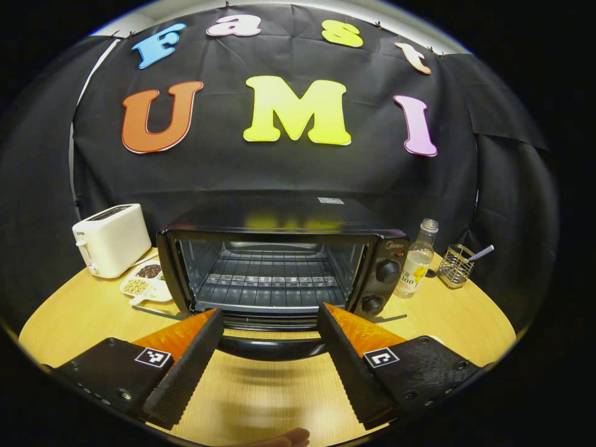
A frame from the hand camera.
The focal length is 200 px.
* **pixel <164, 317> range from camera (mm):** 255
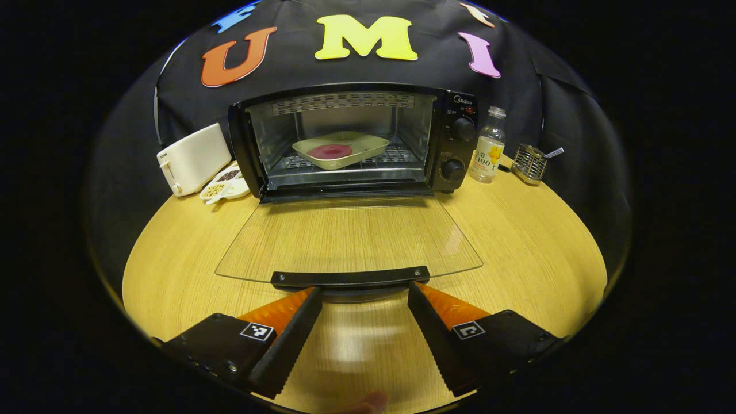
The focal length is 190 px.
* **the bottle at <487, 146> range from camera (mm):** 271
